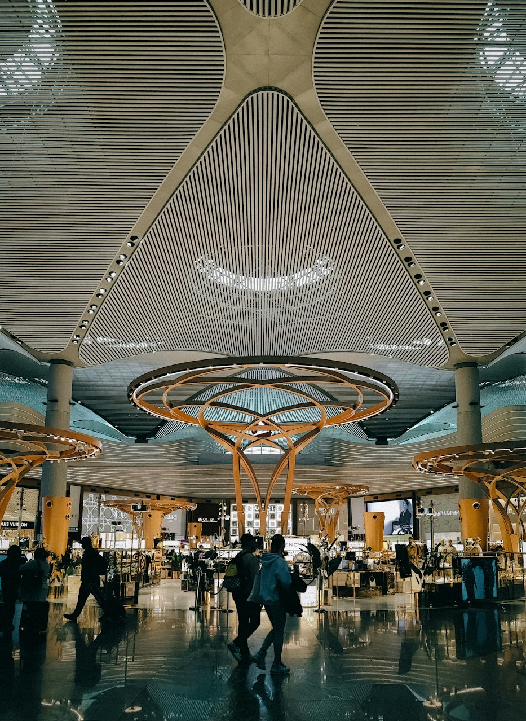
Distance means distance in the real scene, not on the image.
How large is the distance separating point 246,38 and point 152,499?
32.1 meters

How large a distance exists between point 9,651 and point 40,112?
33.5 feet

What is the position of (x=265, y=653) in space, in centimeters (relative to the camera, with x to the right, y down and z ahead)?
(3, 340, 729)

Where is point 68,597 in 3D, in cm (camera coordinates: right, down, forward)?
(-481, 586, 1552)

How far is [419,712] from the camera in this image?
196 inches

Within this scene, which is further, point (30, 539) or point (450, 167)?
point (30, 539)

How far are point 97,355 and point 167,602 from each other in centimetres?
1301

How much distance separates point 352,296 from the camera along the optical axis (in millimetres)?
20919

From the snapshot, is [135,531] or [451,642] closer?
[451,642]

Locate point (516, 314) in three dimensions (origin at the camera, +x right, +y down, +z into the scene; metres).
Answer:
(8.51, -1.54, 21.08)

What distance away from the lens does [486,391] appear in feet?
115

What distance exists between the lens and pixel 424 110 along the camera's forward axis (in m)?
13.1

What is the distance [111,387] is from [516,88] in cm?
2661

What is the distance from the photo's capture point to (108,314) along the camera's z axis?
21.5 meters

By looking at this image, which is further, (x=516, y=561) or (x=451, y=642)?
(x=516, y=561)

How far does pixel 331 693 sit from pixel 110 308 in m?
17.2

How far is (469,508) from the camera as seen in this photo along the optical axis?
24044 mm

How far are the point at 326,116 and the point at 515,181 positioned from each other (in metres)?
4.88

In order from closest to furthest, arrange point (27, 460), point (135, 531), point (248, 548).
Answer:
point (248, 548) → point (27, 460) → point (135, 531)

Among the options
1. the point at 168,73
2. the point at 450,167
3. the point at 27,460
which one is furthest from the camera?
the point at 27,460

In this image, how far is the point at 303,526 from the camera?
46.5 meters

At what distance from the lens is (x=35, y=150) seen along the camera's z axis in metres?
14.0

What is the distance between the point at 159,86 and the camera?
12674 mm
